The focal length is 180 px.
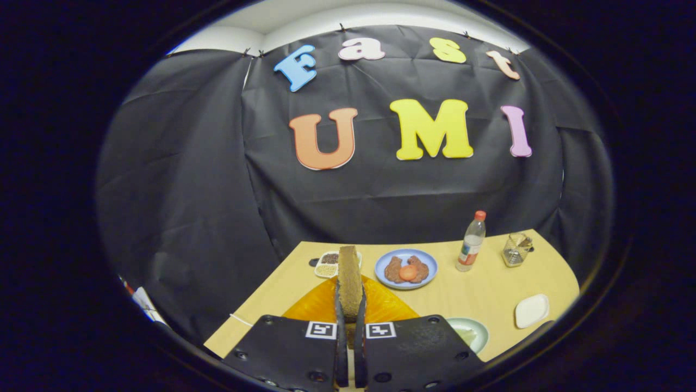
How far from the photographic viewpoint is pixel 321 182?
2.625 feet

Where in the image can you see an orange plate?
(318, 307)

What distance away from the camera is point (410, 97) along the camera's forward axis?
0.62 meters

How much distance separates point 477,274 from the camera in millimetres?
421

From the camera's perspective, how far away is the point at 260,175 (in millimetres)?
809

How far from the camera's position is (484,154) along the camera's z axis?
1.994ft

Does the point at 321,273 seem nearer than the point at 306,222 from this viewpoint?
Yes

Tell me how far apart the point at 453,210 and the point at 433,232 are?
0.16m

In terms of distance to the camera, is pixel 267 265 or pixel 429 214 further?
pixel 267 265

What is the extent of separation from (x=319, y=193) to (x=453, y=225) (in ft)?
2.19

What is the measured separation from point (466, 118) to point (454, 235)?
2.123ft

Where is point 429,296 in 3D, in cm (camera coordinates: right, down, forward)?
(21.9, 32.1, 39.3)

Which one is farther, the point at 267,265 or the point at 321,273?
the point at 267,265

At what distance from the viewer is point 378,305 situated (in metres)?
0.09

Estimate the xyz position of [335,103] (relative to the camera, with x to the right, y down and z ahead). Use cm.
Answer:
(-8.5, -51.5, 69.9)

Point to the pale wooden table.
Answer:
(478,288)

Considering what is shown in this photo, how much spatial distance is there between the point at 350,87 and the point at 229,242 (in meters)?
1.02

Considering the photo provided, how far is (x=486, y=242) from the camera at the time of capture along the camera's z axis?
1.882 feet

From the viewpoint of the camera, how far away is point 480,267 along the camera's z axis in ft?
1.46
